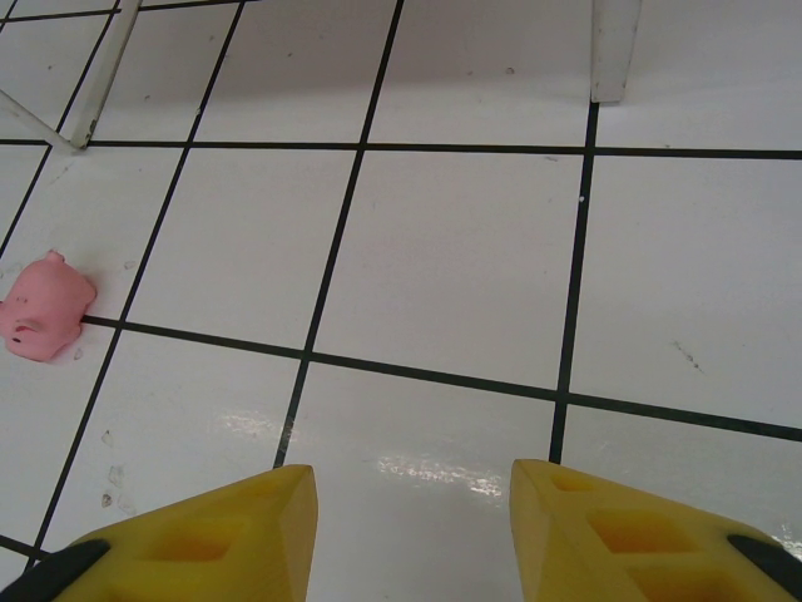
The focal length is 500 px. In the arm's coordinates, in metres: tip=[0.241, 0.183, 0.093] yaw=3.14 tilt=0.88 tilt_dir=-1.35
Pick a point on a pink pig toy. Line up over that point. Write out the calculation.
Pink pig toy: pixel (48, 300)
Spot straight below the gripper: (475, 496)
Error right in the image ≈ -0.182 m
Error up in the image ≈ 0.085 m
Image right, in the arm's axes = (cos(yaw), sin(yaw)) = (cos(3.14), sin(3.14)) = (-1.000, 0.002)
Image up, in the arm's axes = (-sin(yaw), cos(yaw)) = (-0.002, -1.000)
Move = error right * image right + error up * image up = -0.182 * (-1.000, 0.002) + 0.085 * (-0.002, -1.000) = (0.182, -0.085) m
New position = tip + move = (0.241, 0.183) + (0.182, -0.085) = (0.423, 0.098) m
Distance to move = sqrt(0.182^2 + (-0.085)^2) = 0.201 m
Lined up to begin with (within 0.02 m)? 0.201 >= 0.02, so no
